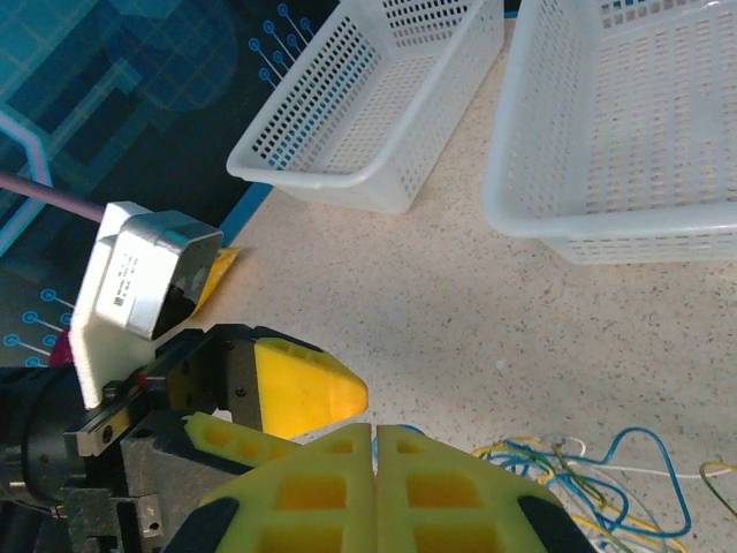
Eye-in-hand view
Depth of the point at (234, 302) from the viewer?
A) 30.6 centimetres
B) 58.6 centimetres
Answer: B
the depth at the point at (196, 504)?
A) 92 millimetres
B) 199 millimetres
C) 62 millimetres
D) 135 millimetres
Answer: D
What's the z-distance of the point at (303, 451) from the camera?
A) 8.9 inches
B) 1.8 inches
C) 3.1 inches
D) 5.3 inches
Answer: C
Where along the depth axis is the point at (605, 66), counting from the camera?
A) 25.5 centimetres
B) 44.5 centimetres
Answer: B
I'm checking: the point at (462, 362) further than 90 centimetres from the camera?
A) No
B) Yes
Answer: A
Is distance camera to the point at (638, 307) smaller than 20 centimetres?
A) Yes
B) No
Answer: B
